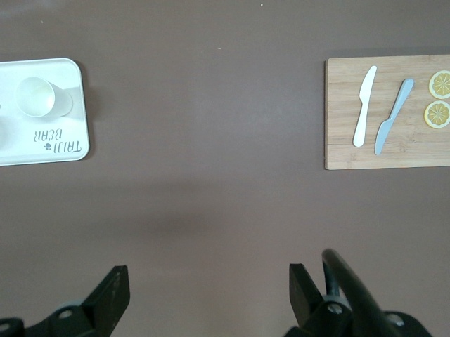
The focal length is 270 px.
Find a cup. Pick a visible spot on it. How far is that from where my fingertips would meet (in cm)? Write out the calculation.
Where the fingertips would meet: pixel (208, 268), depth ≈ 16.4 cm
Cup: pixel (39, 98), depth ≈ 59.6 cm
Ahead = object depth - fingertip depth = 59.6 - 16.4 = 43.2 cm
Right of the fingertips ≈ -40.3 cm
Down from the fingertips ≈ -21.7 cm
Distance = √(ahead² + right² + down²) = √(43.2² + (-40.3)² + (-21.7)²) = 62.9 cm
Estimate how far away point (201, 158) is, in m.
0.610
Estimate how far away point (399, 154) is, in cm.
59.4
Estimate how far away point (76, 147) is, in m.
0.605
